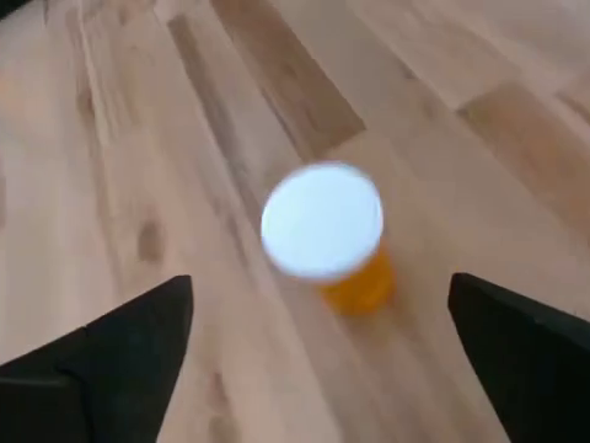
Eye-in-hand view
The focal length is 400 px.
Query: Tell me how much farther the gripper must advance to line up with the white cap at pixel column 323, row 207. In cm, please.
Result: Estimated 4.5 centimetres.
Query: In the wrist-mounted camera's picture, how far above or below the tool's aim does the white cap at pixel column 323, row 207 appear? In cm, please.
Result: A correction of 0.9 centimetres up.
